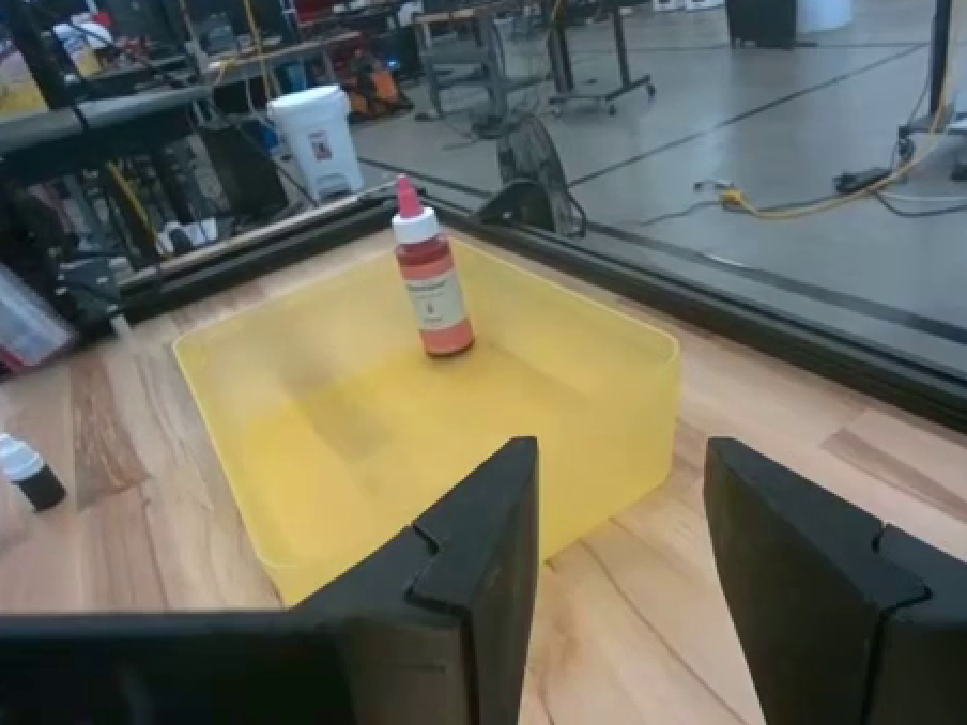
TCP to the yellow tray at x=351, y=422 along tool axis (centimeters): 27.9
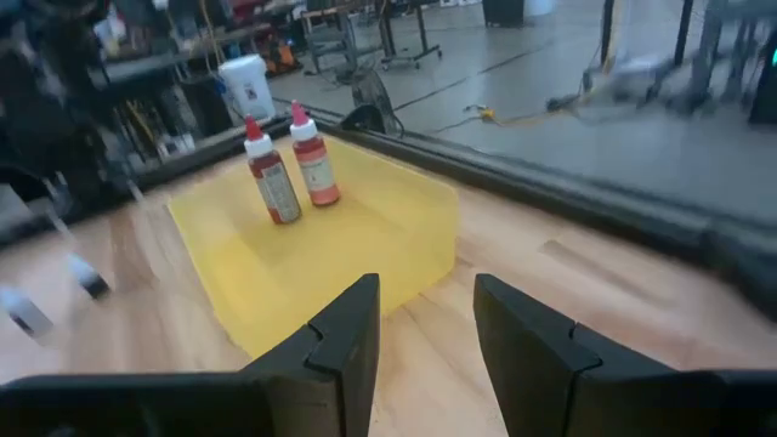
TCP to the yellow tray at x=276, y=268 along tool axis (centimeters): 24.1
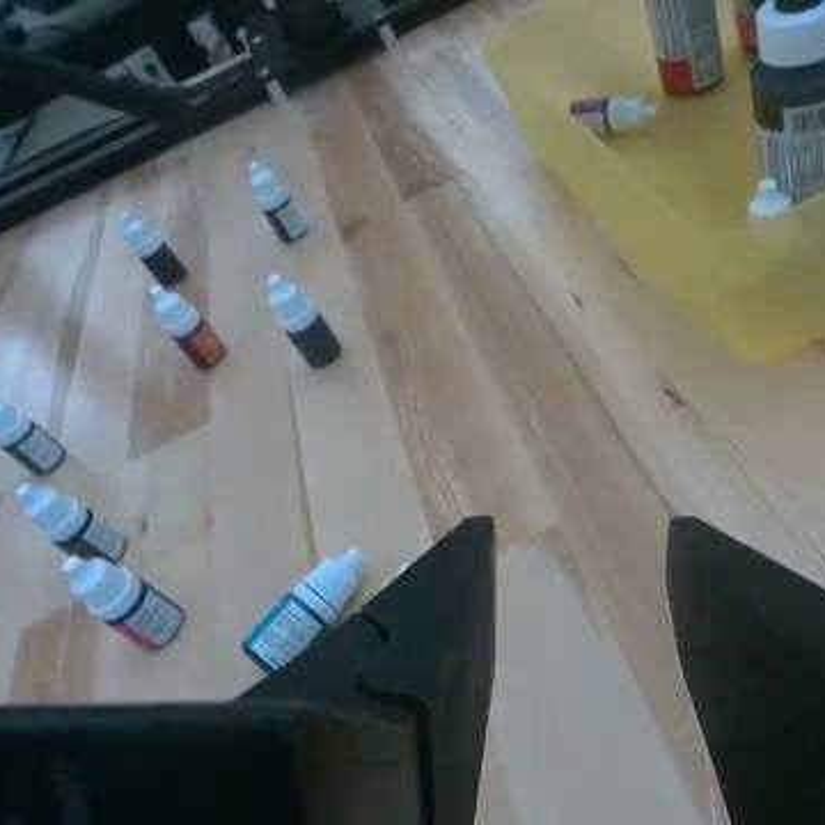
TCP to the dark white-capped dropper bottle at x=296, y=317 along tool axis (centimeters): 23.8
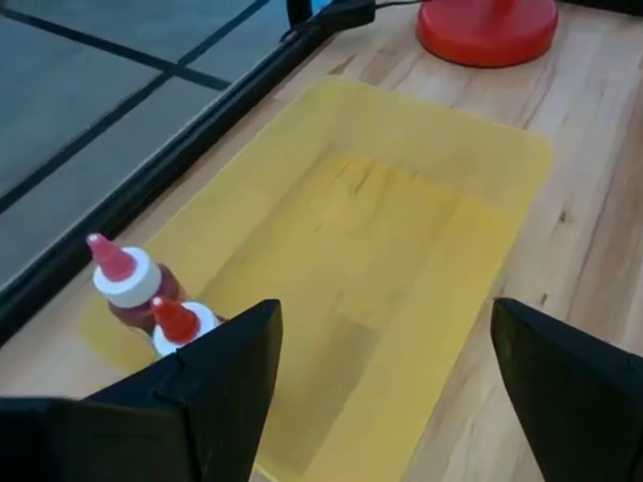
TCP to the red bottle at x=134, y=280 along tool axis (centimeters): 8.6
